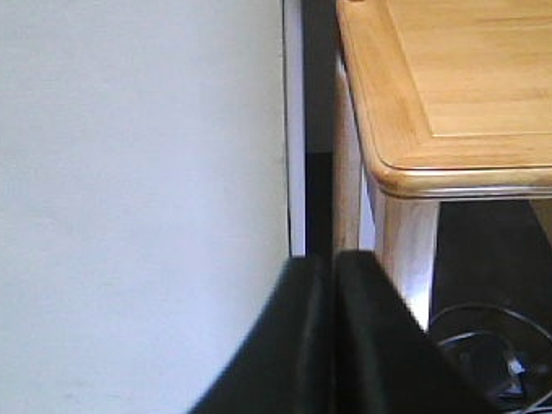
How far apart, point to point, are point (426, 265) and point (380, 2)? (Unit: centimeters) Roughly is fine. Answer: I'd say 29 centimeters.
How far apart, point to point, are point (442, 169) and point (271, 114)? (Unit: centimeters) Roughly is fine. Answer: I'd say 33 centimeters.
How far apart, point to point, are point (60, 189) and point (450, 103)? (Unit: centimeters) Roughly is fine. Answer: I'd say 45 centimeters.
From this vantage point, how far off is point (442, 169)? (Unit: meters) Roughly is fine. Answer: 0.51 meters, roughly.
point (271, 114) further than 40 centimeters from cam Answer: Yes
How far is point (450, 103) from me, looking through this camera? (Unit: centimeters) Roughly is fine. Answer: It's 58 centimeters away.
